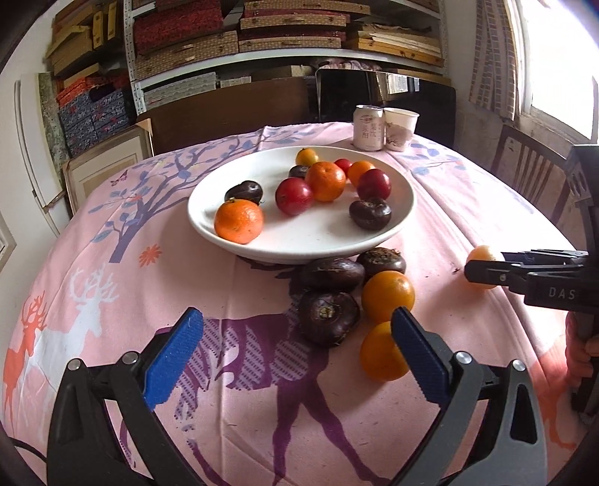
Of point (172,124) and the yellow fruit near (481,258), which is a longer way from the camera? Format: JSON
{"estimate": "point (172,124)"}
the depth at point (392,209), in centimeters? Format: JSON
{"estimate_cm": 23.3}
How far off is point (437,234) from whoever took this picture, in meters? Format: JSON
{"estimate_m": 0.219}
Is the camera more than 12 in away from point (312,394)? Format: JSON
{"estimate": false}
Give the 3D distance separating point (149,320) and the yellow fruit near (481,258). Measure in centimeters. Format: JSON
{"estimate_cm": 28.7}
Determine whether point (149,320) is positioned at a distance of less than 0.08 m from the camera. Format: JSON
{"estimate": false}
